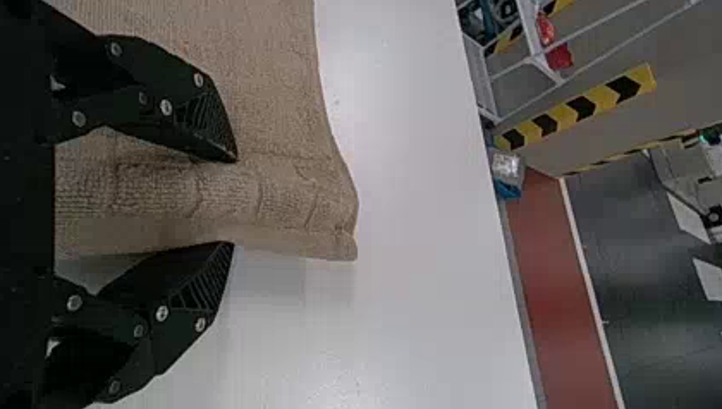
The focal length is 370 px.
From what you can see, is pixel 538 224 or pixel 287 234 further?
pixel 538 224

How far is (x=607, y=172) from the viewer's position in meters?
3.638

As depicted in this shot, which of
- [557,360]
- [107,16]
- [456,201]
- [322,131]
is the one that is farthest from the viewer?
[557,360]

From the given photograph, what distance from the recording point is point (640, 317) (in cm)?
300.9

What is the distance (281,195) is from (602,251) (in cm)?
337.4

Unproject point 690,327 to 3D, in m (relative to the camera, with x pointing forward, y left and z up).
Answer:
(3.800, -3.420, -1.278)

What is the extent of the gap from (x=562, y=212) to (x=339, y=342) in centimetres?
287.3

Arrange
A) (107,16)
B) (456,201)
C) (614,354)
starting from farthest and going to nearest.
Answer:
(614,354)
(456,201)
(107,16)

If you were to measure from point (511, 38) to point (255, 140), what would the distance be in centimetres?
242.0

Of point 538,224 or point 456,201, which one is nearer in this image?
point 456,201

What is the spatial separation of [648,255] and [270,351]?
15.012ft

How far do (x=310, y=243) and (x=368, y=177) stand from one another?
8.2 cm

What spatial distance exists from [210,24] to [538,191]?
265.5 centimetres

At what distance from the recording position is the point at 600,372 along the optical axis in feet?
7.558

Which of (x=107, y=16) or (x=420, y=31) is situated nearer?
(x=107, y=16)

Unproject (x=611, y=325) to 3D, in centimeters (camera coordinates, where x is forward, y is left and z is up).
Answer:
(261.5, -178.4, -86.5)

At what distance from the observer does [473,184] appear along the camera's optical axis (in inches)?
13.98

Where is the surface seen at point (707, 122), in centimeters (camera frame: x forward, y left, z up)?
(198.1, -188.2, 44.4)

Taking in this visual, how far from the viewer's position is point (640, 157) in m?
4.843

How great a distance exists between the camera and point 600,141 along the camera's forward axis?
2119 millimetres

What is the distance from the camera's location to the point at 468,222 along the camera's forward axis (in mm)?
332

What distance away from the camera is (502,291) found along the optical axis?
0.330m

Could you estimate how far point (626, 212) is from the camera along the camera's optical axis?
11.918ft
